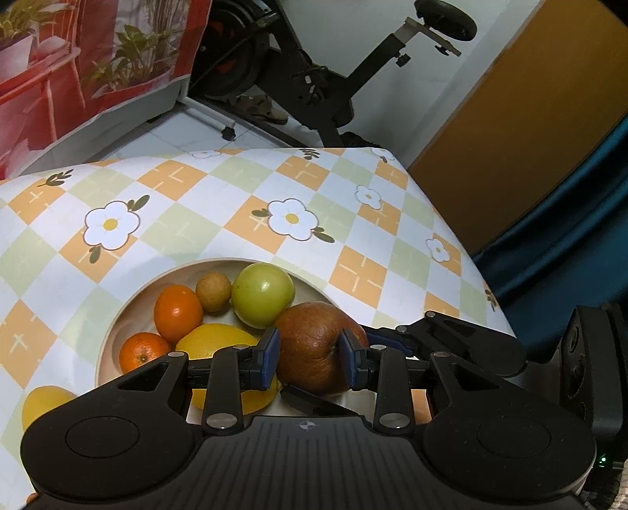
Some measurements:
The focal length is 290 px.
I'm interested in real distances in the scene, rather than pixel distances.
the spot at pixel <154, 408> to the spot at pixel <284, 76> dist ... 44.9 inches.
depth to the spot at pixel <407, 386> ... 2.9 inches.
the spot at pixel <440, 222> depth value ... 16.3 inches.
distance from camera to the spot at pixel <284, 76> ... 36.6 inches.
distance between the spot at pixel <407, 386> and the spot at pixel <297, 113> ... 44.9 inches.
